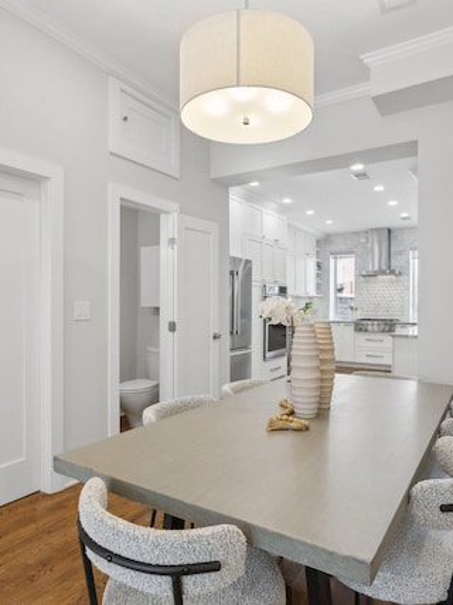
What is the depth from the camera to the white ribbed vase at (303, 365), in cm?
159.5
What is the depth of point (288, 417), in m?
1.468
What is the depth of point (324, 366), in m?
1.682
